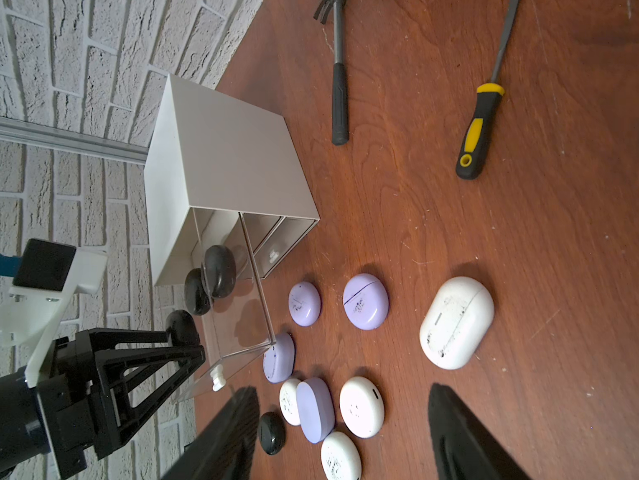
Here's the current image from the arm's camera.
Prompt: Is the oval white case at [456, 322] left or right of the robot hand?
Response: right

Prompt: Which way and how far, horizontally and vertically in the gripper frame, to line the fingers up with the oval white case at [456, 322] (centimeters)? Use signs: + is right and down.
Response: 7.6, 4.4

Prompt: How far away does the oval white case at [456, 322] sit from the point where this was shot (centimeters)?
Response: 19.4

